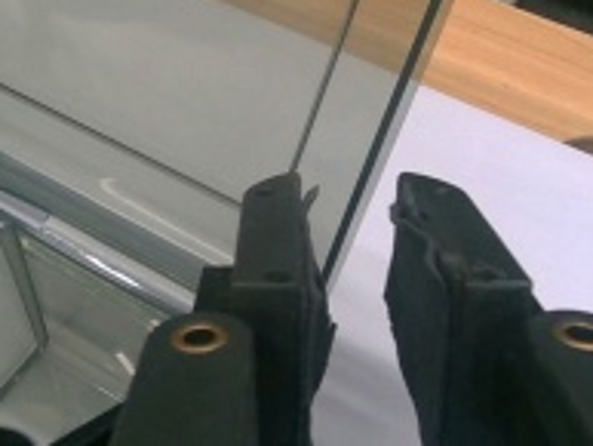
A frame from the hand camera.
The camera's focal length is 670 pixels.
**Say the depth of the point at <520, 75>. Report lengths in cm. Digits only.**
25.1

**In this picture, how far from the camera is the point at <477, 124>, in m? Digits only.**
0.200

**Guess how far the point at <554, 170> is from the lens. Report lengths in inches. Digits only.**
7.6

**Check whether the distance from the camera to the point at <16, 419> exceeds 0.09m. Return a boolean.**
True

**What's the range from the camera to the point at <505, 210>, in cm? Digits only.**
18.1

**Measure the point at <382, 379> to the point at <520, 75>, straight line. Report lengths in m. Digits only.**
0.153

